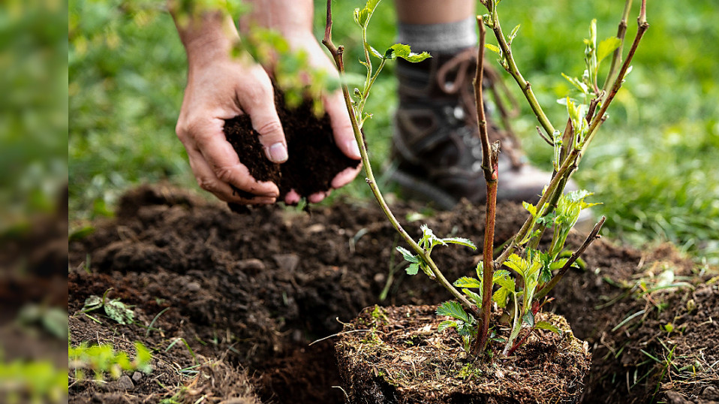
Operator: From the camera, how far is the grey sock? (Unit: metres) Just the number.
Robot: 1.069
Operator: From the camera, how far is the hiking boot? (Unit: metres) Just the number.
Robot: 1.091
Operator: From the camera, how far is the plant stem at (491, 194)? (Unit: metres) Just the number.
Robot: 0.653
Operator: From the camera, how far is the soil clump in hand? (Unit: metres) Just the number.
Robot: 0.852
